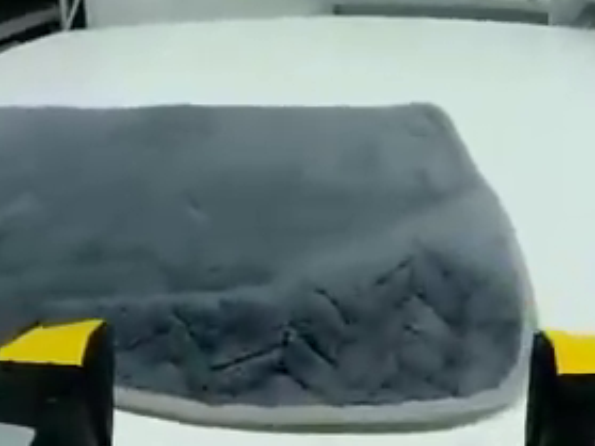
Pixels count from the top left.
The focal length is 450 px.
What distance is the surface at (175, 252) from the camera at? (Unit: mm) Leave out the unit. 236
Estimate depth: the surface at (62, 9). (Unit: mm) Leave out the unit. 2476
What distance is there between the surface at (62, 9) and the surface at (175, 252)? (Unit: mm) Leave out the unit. 3038
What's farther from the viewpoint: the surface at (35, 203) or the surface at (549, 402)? surface at (35, 203)
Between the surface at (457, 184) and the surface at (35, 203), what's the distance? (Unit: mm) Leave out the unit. 286
